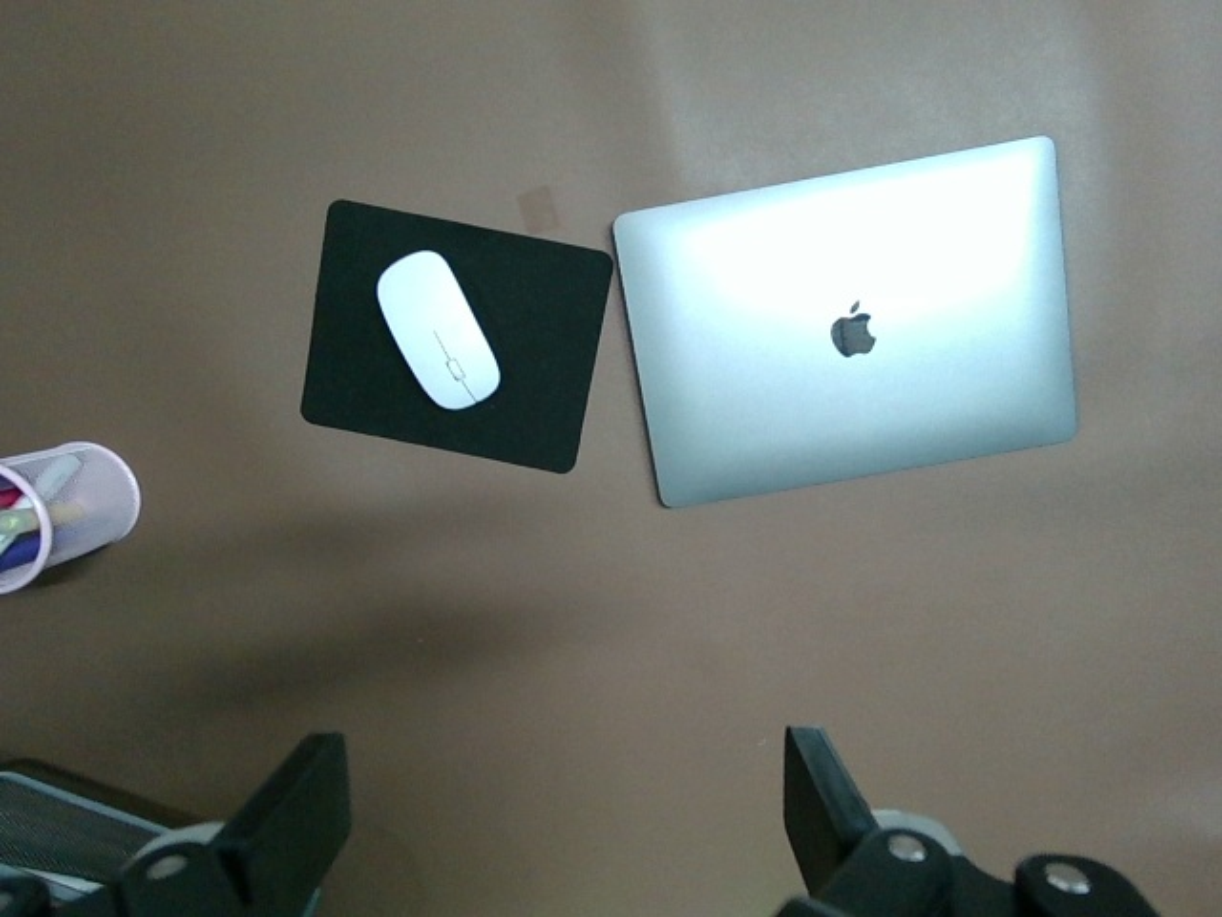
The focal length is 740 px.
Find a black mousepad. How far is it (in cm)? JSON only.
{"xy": [537, 291], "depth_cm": 52.6}
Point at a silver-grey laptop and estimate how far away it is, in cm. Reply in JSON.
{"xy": [854, 323], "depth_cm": 51.7}
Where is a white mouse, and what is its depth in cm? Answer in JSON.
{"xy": [443, 344], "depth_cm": 51.3}
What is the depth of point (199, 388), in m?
0.546
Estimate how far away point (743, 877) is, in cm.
59.9
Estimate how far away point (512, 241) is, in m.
0.521
